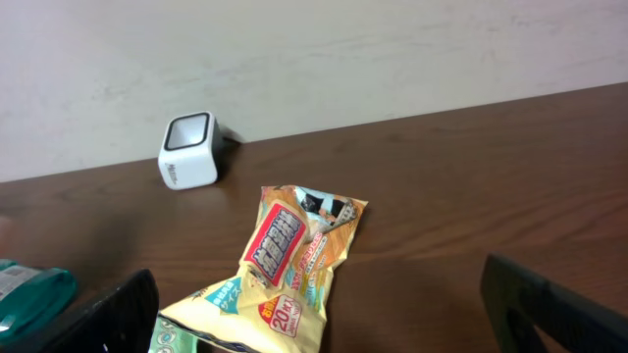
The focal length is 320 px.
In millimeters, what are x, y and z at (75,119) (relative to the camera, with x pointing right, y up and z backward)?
(-467, 111, -624)

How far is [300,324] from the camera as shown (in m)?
0.242

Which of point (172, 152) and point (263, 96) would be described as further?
point (263, 96)

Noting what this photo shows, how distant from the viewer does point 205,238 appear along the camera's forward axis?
0.395m

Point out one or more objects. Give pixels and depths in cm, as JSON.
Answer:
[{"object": "snack bag", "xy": [286, 265], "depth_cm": 28.7}]

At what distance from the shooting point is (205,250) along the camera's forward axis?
0.375 meters

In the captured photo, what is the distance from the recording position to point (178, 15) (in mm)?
520

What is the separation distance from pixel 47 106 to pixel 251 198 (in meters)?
0.485

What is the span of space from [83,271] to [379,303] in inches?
13.87

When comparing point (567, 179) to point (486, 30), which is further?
point (486, 30)

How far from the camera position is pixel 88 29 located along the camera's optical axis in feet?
1.765

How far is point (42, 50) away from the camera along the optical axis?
1.837 feet

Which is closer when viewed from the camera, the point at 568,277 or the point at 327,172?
the point at 568,277

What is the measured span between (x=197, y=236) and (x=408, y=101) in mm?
422

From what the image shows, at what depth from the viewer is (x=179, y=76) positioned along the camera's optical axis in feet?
1.876

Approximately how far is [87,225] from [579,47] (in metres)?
0.829

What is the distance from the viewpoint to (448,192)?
385 millimetres

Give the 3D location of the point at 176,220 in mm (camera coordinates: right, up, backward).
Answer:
(-188, -63, -442)
